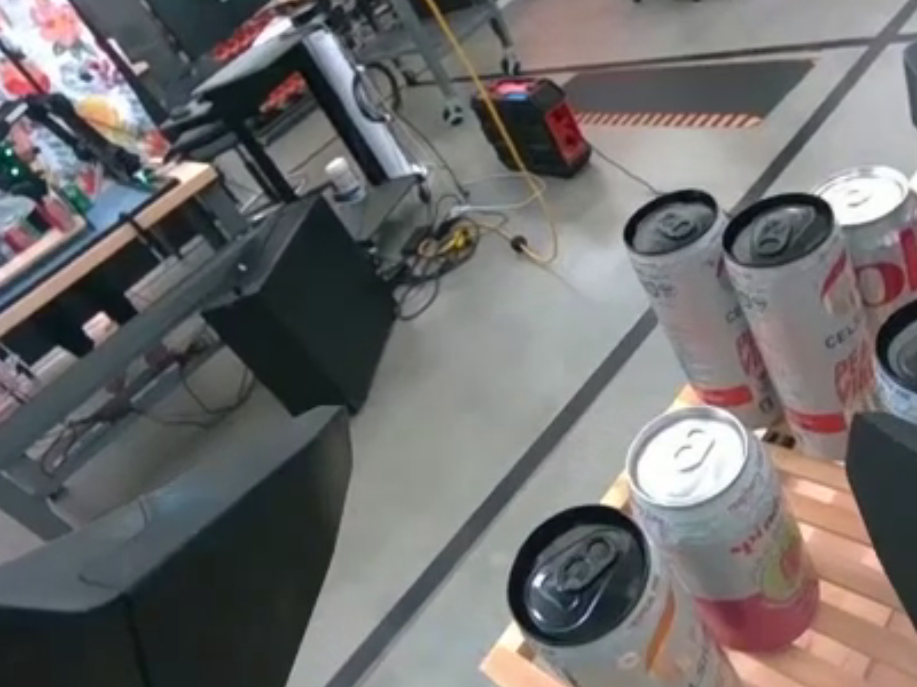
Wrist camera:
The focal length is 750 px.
<question>In standard image coordinates, is the x value of the white can @ (789, 266) greater than half the image width?</question>
<answer>yes</answer>
<question>Which statement about distance from the camera is true: the black-topped can @ (601, 605) is nearer or the red cola can @ (881, 214) is nearer?</question>
<answer>the black-topped can is nearer</answer>
<question>To pass between the black-topped can @ (601, 605) and the red cola can @ (881, 214) without going around either, which side of the black-topped can @ (601, 605) should the fingers skim past, left or right?</question>
<answer>right</answer>
<question>If the red cola can @ (881, 214) is handed over to where the black-topped can @ (601, 605) sits, which way does it travel in the image, right or left?</question>
<answer>left</answer>
<question>For the white can @ (789, 266) to stay on its side of the gripper but get farther away, must it move right or left in the camera's view?</question>
<answer>right</answer>
<question>Discarding the one that sits lower in the picture, which of the red cola can @ (881, 214) or the black-topped can @ (601, 605) is kept?</question>
<answer>the red cola can</answer>
